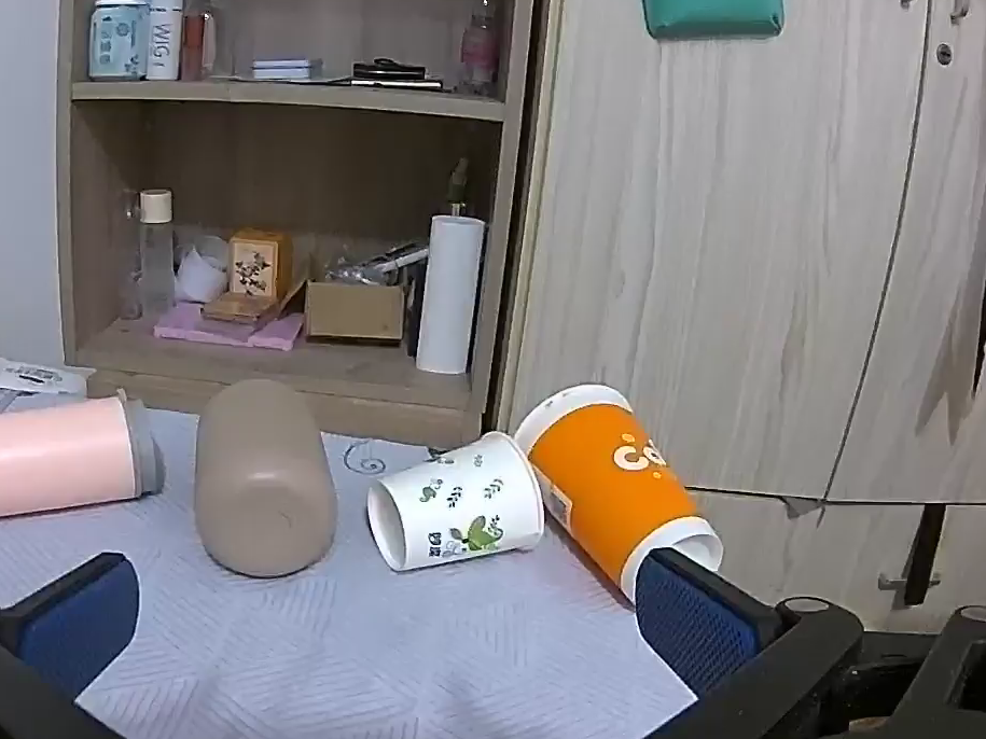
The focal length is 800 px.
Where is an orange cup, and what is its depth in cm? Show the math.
Position in the image: (607, 479)
Endpoints: (565, 528), (665, 461)
Size in pixels = sqrt((665 - 565)**2 + (528 - 461)**2) = 120 px
Real size ~ 7.0 cm
Distance = focal length * real size / size in pixels = 800 * 7.0 / 120 = 46.7 cm
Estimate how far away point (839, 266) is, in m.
0.708
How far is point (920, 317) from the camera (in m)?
0.717
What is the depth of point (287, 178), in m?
1.063
